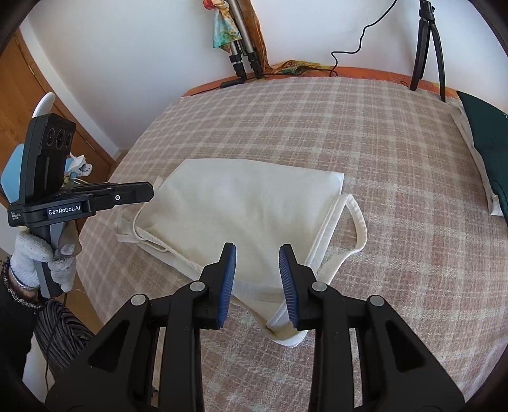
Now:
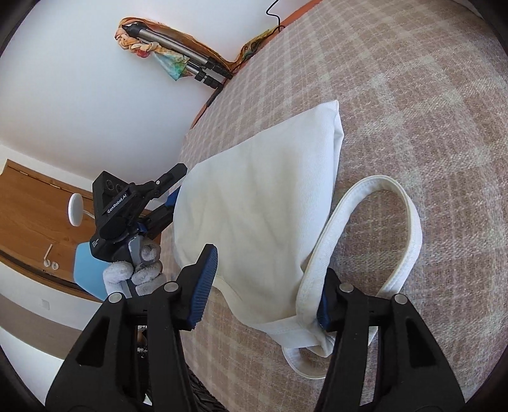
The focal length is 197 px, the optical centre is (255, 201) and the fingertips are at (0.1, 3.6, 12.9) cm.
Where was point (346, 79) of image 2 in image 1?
[371, 169]
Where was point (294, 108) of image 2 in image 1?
[320, 161]
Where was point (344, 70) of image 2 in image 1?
[373, 161]
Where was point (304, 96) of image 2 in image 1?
[333, 157]
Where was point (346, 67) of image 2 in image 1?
[375, 160]
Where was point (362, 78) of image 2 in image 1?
[383, 177]
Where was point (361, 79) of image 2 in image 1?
[381, 177]
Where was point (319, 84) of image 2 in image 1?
[349, 157]
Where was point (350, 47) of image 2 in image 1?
[385, 145]
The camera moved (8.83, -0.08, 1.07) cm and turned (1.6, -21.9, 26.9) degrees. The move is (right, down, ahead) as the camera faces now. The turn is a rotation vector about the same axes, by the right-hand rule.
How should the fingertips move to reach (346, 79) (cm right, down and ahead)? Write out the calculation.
In image 1: (371, 169)
Lens distortion: large, but it mostly cancels out here
Without the rotation = (371, 169) rotated by (-1.6, 21.9, -26.9) degrees = (463, 76)
Shift in x = 463 - 346 = 117 px
Pixels from centre = 463 - 255 = 208 px
Depth = (focal length * move right - pixels from centre * move ahead) / shift = (197 * 8.83 - 208 * 1.07) / 117 = (1739.51 - 222.56) / 117 = 1516.95 / 117 = 13.0 cm
Right of the camera ≈ 7.7 cm
Down from the camera ≈ -10.4 cm
From the fingertips = (right, down, depth) - fingertips = (7.7, -10.4, 13.0) - (0.1, 3.6, 12.9) = (7.6, -14.0, 0.1) cm
If I closed now, would that point be between the fingertips? no
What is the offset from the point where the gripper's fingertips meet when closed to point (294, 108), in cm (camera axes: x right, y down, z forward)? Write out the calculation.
In image 1: (320, 161)
Lens distortion: small
Without the rotation = (320, 161) rotated by (-1.6, 21.9, -26.9) degrees = (384, 109)
Shift in x = 384 - 294 = 90 px
Pixels from centre = 384 - 255 = 129 px
Depth = (focal length * move right - pixels from centre * move ahead) / shift = (197 * 8.83 - 129 * 1.07) / 90 = (1739.51 - 138.03) / 90 = 1601.48 / 90 = 17.8 cm
Right of the camera ≈ 3.9 cm
Down from the camera ≈ -9.3 cm
From the fingertips = (right, down, depth) - fingertips = (3.9, -9.3, 17.8) - (0.1, 3.6, 12.9) = (3.8, -12.9, 4.9) cm
If I closed now, would that point be between the fingertips? no
